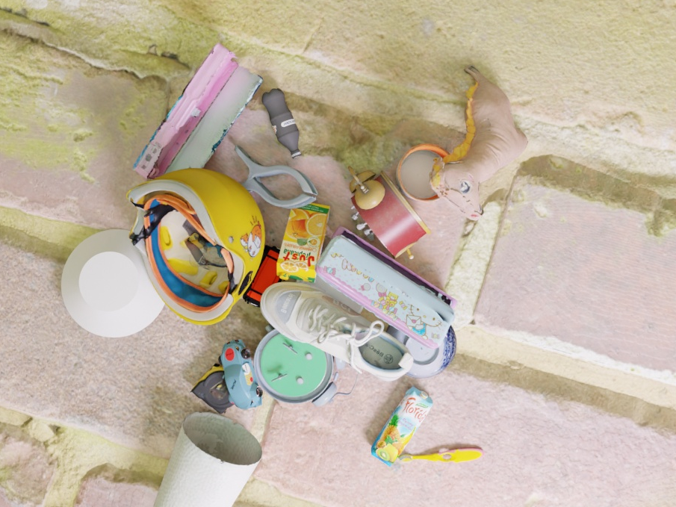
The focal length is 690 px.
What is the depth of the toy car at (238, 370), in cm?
104.7
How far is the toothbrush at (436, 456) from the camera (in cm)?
108.5
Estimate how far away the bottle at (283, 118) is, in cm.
106.1
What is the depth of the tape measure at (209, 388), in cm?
109.6
